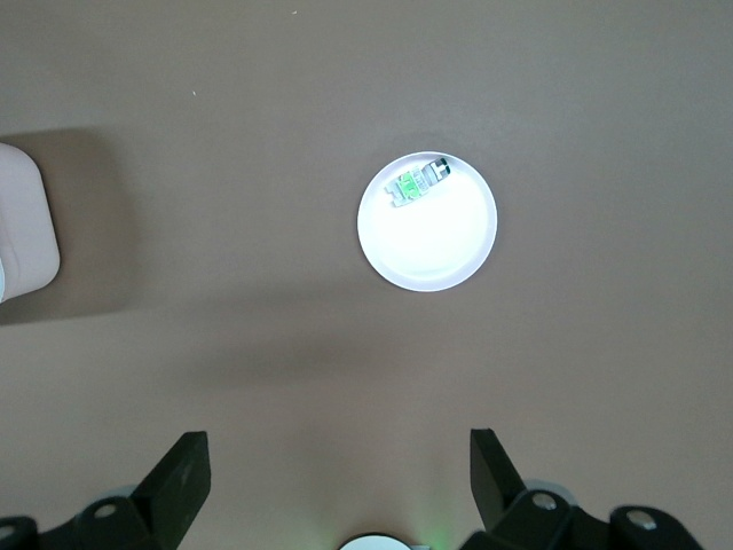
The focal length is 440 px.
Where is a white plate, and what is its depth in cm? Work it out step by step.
Position in the image: (426, 245)
Edge pixels: (357, 221), (496, 221)
Apparent size = 496 - 357 = 139 px
Actual size ≈ 18.4 cm
Depth = focal length × actual size / apparent size = 440 × 18.4 / 139 = 58.2 cm
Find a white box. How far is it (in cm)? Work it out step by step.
Position in the image: (29, 249)
Edge pixels: (29, 158), (29, 291)
Apparent size = 291 - 158 = 133 px
Actual size ≈ 17.6 cm
Depth = focal length × actual size / apparent size = 440 × 17.6 / 133 = 58.2 cm
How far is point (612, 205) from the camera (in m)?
0.595
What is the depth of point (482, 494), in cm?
13.4
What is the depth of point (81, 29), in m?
0.574
